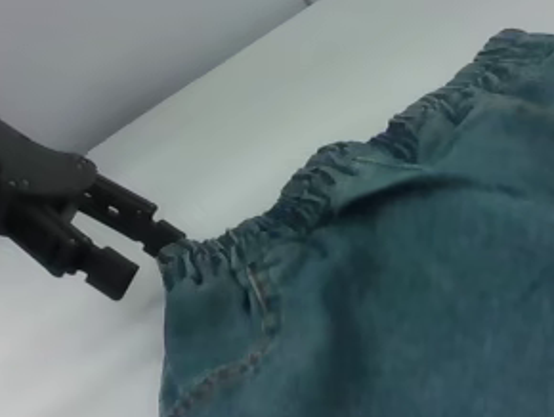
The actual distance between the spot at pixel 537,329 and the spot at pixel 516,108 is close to 16.7 centimetres.
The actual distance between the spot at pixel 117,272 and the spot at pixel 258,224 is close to 8.2 centimetres.
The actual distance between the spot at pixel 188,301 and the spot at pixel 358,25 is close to 31.4 centimetres.
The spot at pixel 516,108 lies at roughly 57.6 centimetres from the camera.
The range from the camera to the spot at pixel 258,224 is 60.3 centimetres.
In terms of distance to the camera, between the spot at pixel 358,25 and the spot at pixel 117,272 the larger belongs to the spot at pixel 358,25.
